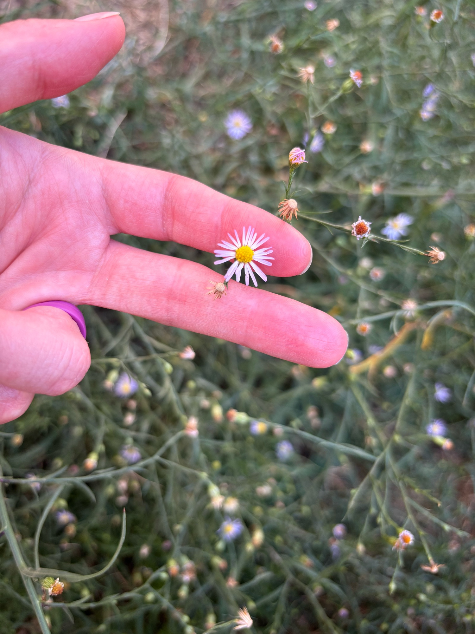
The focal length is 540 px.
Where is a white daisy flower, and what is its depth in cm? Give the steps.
Location: (244, 255)
Opposite edges: (214, 254), (273, 258)
Apparent size = √((273 - 214)² + (258 - 254)²) = 59 px
Physical size ≈ 1.7 cm
Depth = focal length · physical size / apparent size = 540 · 1.7 / 59 = 15.6 cm
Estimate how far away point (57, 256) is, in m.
0.16
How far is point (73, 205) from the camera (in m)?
0.16
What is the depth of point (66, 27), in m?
0.14
